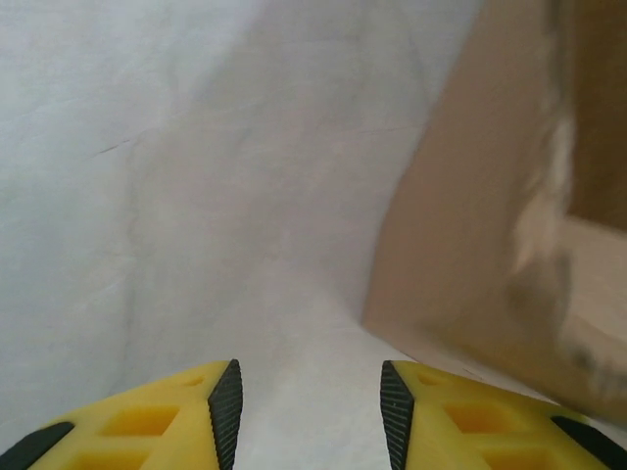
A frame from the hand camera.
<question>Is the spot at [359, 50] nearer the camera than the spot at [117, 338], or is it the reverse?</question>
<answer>the spot at [117, 338]</answer>
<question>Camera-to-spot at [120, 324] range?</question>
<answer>7.5 inches</answer>
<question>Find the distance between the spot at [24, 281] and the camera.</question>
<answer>7.9 inches</answer>
